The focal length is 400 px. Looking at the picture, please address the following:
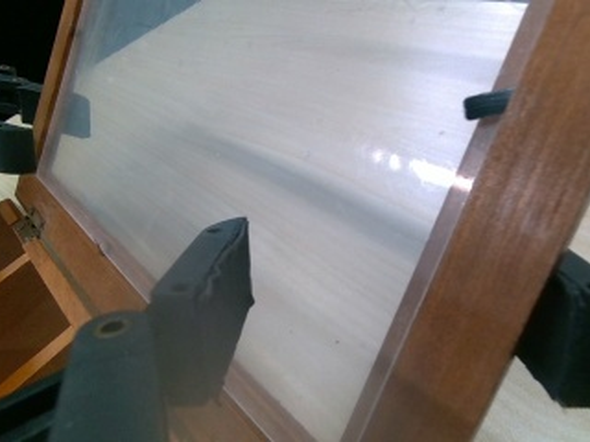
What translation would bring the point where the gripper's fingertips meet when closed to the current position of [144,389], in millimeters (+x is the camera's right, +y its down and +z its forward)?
(-39, 16, -57)

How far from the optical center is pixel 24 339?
0.203 metres

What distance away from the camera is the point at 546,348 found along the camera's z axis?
0.067 m

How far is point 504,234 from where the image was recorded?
0.060 metres

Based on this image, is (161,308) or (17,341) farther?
(17,341)

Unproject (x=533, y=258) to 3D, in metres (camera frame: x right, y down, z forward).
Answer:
(0.037, 0.006, 0.059)

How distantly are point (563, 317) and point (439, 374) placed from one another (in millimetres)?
23

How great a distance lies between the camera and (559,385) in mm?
63

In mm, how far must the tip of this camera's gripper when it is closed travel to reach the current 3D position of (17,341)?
182

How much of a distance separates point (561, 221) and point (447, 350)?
1.13 inches

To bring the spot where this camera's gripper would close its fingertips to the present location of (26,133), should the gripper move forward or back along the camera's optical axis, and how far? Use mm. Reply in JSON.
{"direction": "forward", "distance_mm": 88}

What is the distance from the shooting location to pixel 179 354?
0.070 metres

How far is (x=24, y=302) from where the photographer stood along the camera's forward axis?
0.655 ft

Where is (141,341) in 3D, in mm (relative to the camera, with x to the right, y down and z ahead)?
(-23, 18, 63)

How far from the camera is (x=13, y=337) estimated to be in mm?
200

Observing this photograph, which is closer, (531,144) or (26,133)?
(531,144)

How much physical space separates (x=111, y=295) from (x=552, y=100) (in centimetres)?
15.6

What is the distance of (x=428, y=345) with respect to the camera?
0.070 metres

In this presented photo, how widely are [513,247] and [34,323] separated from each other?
0.219 meters

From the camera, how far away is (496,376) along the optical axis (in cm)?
6.5

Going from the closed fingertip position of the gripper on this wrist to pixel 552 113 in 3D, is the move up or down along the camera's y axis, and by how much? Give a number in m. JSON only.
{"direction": "up", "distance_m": 0.023}

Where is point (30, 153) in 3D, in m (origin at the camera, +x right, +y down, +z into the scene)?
(-0.127, -0.033, 0.205)
